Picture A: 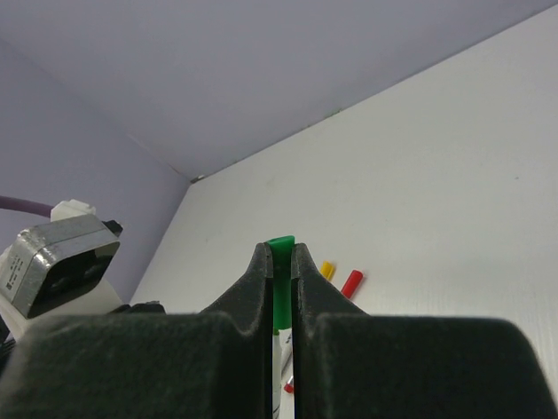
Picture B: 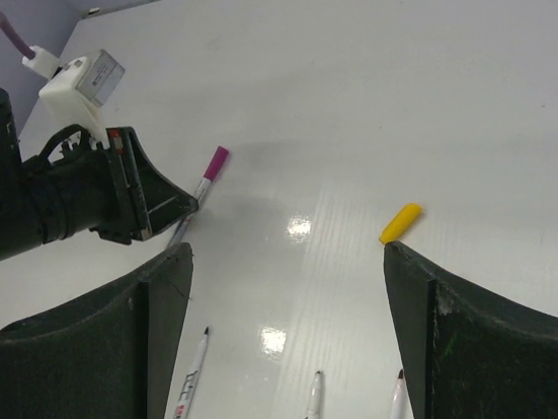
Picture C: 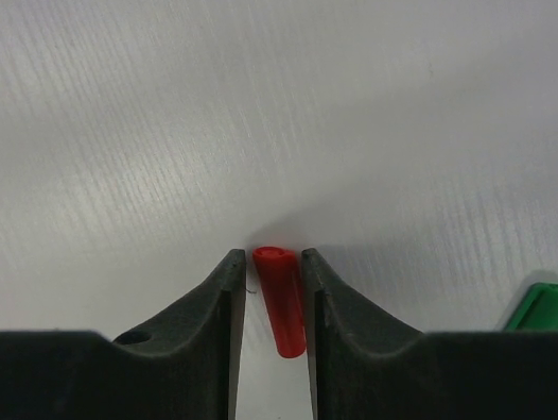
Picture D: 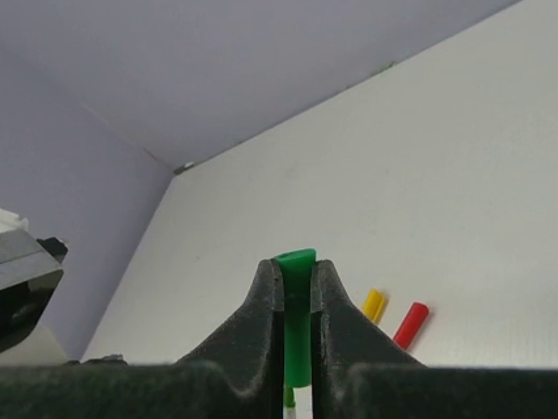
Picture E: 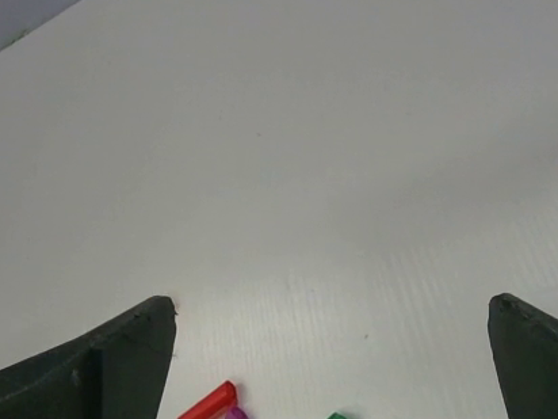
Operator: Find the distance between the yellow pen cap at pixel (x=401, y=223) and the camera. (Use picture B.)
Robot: 13 inches
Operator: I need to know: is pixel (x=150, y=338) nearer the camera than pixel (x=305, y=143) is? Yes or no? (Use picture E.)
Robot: yes
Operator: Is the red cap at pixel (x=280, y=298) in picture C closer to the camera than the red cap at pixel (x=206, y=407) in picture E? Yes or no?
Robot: yes
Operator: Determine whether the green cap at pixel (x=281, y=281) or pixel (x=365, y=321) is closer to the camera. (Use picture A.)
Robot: pixel (x=365, y=321)
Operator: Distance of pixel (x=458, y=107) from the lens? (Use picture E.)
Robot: 12 inches
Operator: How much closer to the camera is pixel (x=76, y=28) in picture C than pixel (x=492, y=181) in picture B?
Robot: 7 inches
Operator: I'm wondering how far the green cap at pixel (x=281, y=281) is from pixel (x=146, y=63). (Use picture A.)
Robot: 28 inches
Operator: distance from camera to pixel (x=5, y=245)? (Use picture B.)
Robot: 11 inches
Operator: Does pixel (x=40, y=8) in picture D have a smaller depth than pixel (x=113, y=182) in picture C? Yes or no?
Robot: no
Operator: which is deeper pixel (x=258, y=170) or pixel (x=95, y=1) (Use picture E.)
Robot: pixel (x=95, y=1)
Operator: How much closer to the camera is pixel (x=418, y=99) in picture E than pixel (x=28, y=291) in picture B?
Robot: 8 inches
